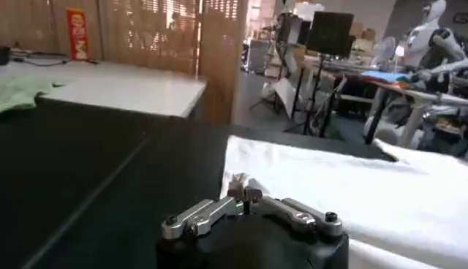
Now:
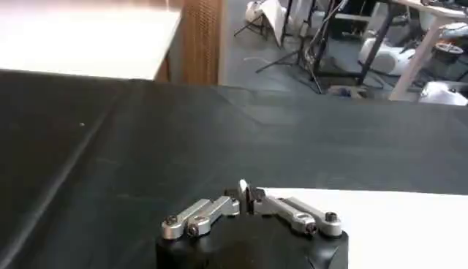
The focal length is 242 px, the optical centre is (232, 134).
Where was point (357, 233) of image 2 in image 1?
[290, 190]
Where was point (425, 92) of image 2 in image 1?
hidden
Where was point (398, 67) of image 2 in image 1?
[399, 142]
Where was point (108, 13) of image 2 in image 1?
[156, 81]
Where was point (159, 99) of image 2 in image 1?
[187, 126]
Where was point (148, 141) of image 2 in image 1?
[179, 143]
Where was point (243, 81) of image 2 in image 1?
hidden
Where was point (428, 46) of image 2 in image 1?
[415, 122]
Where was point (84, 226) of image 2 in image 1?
[145, 170]
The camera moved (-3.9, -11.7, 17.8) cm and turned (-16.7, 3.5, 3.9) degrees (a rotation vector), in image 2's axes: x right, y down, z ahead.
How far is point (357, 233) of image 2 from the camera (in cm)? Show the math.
Match in image 1: (290, 190)
Lens distortion: small
Without the rotation = (290, 190) rotated by (16.7, -3.5, -3.9) degrees = (275, 115)
Parallax in y = 115 - 233 = -118 px
Pixels from centre = 115 - 134 = -19 px
Depth = (focal length × move down - pixels from centre × move ahead) / parallax = (242 × (-11.7) - (-19) × 17.8) / (-118) = (-2831.4 - (-338.2)) / (-118) = -2493.2 / (-118) = 21.1 cm
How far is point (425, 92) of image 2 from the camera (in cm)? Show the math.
Match in image 1: hidden, so can't triangulate
Depth by eye ≈ 185.1 cm
